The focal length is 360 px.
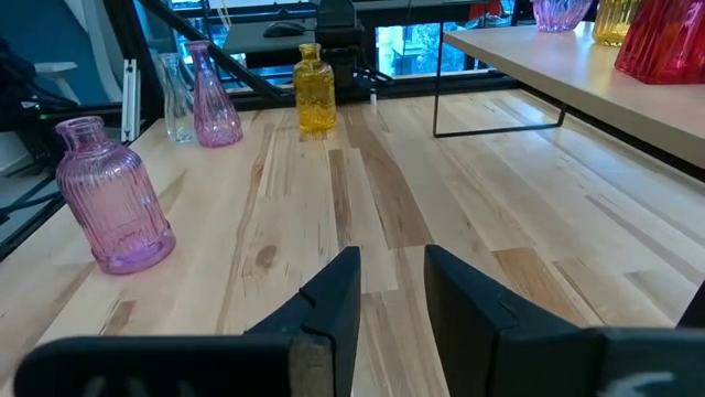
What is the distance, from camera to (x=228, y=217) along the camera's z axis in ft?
1.252

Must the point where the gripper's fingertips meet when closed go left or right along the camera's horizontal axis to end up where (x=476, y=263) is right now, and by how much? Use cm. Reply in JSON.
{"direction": "right", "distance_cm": 9.0}

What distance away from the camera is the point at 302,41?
101.0cm

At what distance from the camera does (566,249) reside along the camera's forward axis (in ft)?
1.025

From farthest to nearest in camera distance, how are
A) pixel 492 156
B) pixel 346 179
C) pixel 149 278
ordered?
1. pixel 492 156
2. pixel 346 179
3. pixel 149 278

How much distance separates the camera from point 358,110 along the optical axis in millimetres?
665

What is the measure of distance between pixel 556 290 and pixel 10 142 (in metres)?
2.409

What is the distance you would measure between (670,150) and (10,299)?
18.26 inches

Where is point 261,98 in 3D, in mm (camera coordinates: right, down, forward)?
(-190, -197, 698)

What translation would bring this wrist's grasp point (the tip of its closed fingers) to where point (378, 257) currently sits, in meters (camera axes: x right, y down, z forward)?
(0.007, 0.033, 0.207)

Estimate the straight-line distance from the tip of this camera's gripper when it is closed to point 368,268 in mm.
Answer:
200

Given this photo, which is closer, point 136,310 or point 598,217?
point 136,310

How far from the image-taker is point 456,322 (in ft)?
0.258

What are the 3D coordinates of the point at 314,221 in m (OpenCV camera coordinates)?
(-0.046, 0.022, 0.370)

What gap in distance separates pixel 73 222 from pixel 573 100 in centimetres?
48.6

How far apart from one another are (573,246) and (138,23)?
2.345 ft

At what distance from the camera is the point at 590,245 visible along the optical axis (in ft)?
1.033

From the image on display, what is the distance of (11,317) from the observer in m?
0.276

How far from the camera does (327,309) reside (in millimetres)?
67

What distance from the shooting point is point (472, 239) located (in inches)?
13.04

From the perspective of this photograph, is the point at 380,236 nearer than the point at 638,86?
No

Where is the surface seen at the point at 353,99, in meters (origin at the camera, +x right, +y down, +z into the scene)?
(-0.011, -0.196, 0.704)

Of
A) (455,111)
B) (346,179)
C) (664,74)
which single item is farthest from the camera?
(455,111)

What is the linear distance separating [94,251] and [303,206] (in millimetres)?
193

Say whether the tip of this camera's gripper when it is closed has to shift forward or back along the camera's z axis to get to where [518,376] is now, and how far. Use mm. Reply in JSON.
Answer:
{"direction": "back", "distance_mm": 55}

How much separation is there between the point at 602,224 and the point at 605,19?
0.190 meters

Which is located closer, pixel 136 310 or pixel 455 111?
pixel 136 310
